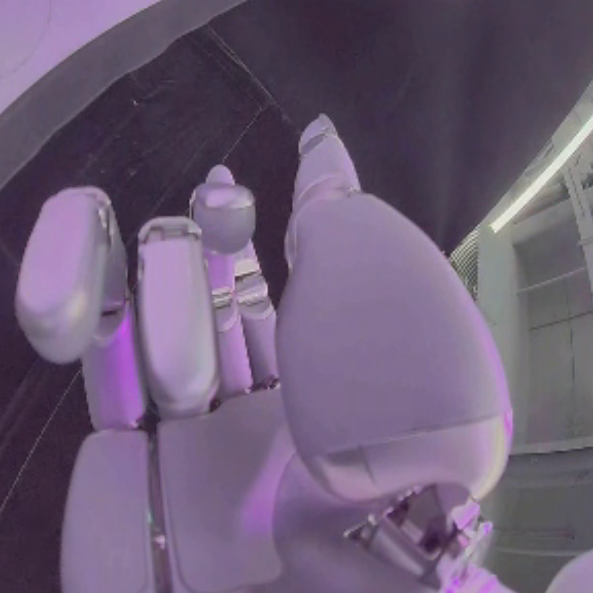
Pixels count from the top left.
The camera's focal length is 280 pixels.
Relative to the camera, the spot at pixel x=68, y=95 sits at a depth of 16.5 centimetres.
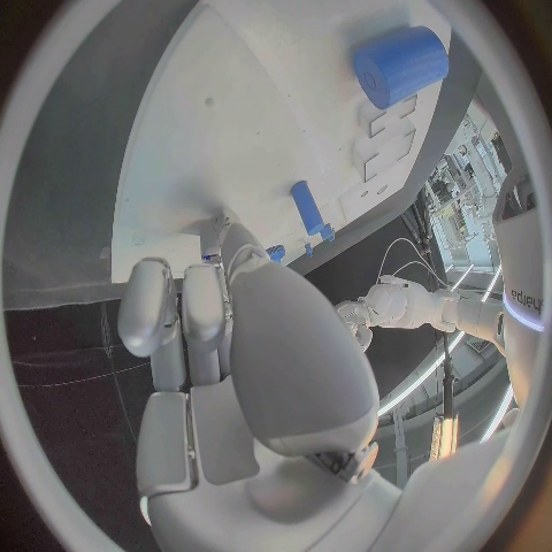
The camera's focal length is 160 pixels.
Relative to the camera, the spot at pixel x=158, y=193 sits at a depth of 8.5 centimetres.
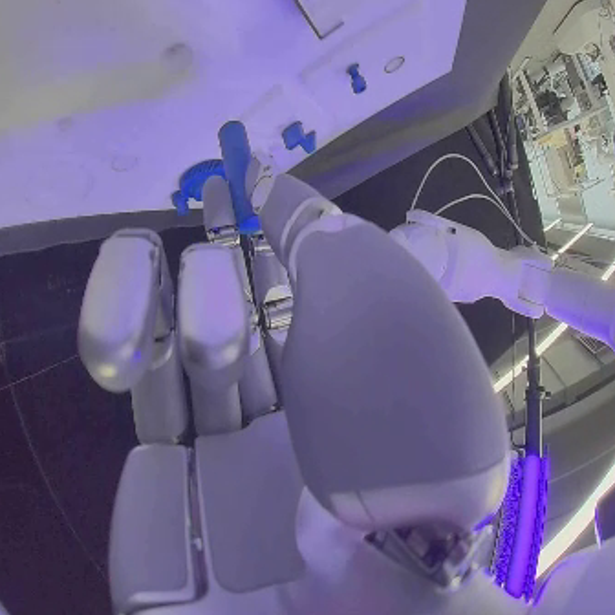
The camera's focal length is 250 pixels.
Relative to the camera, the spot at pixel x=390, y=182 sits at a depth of 65.3 centimetres.
